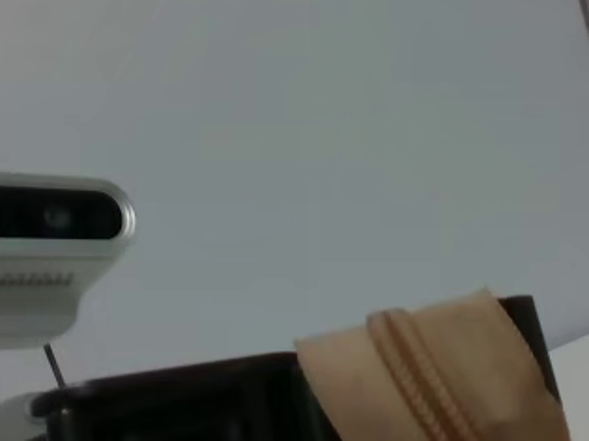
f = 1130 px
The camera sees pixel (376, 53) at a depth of 78.0 cm.
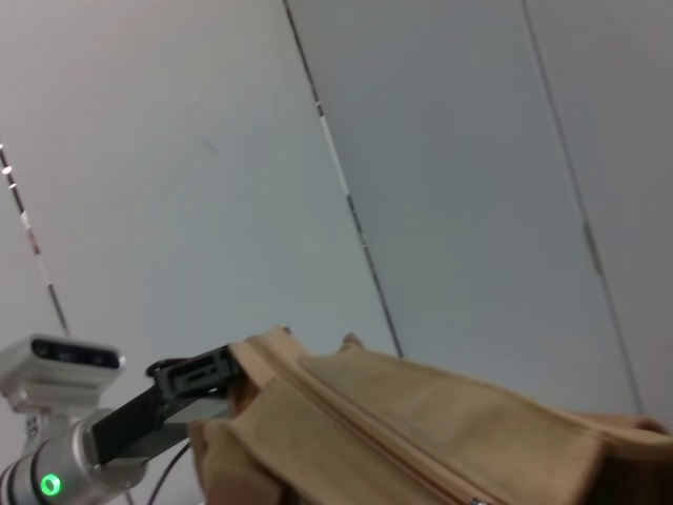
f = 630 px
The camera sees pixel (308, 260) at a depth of 95.2 cm.
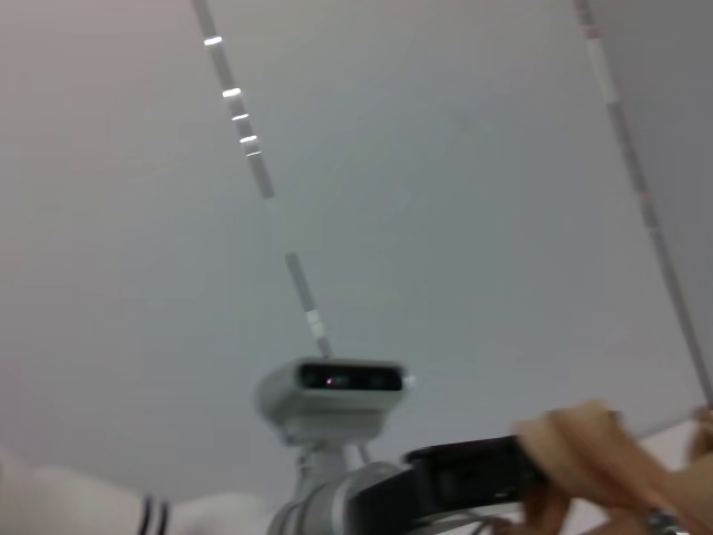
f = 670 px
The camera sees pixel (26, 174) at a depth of 75.9 cm.
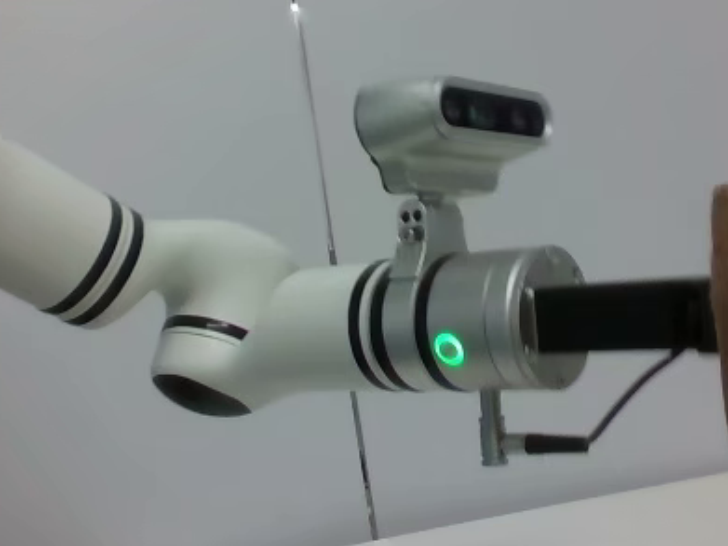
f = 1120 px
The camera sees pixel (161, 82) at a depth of 83.7 cm.
